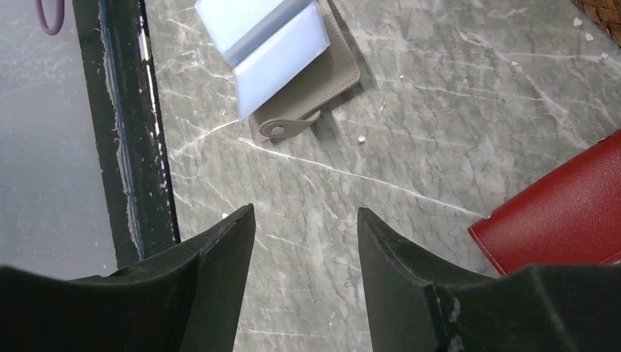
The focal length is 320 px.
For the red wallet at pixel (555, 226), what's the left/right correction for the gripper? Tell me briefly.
Should be 138 millimetres to the right.
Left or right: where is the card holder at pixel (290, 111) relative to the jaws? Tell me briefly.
Left, judging by the image.
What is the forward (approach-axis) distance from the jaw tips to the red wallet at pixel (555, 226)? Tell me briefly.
9 millimetres along the approach axis.
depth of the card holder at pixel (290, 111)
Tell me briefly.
About 258 millimetres from the camera.
